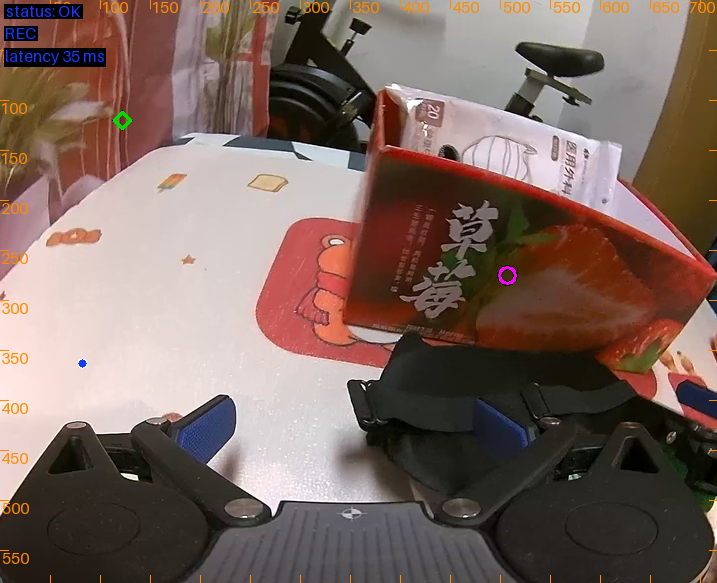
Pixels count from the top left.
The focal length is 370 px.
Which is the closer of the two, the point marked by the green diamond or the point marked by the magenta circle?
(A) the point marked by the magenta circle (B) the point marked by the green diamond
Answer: A
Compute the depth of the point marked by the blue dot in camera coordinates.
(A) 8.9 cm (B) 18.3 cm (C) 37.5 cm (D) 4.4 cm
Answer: B
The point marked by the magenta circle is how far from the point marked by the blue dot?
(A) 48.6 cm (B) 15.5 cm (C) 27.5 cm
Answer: C
